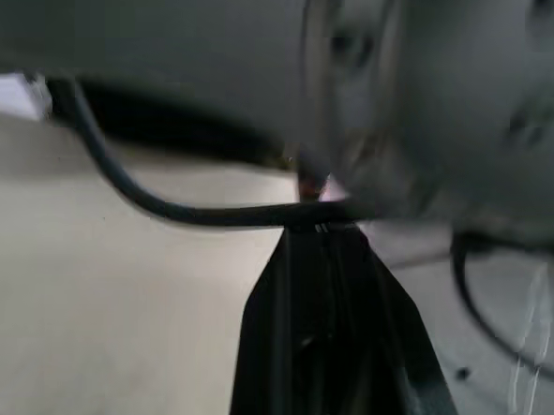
1. Please compare the surface at (447, 105) and the surface at (297, 212) and say which is nearer to the camera.
The surface at (447, 105)
2. Any idea how far the surface at (484, 147) is from the surface at (421, 53)?
Approximately 0.9 inches
3. Tell me how far into the scene the surface at (316, 313) sits, measured from the camera.
Approximately 2.4 inches
4. What is the true 3D distance from the surface at (312, 51) to the surface at (427, 80)?
Approximately 0.9 inches
